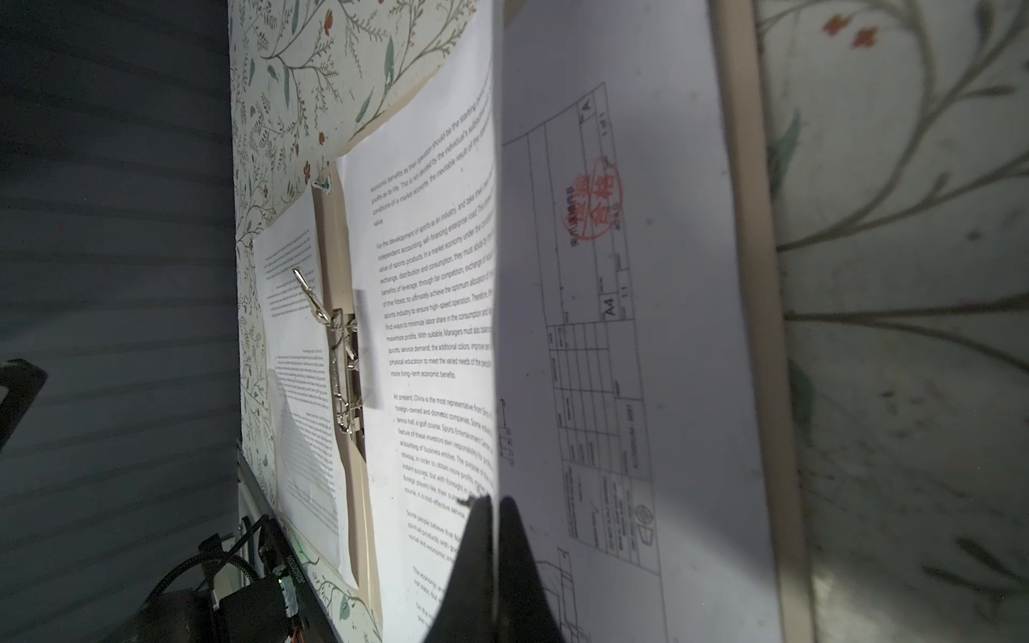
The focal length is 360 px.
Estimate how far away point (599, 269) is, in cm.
12.0
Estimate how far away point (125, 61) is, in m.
0.453
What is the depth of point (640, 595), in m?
0.117
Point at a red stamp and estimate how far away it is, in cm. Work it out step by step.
Position in the image: (595, 200)
Edge pixels: (566, 201), (621, 199)
Size in pixels = √((621 − 566)² + (201 − 199)²) = 55 px
Real size ≈ 1.9 cm
Depth = focal length × real size / size in pixels = 360 × 1.9 / 55 = 12.4 cm
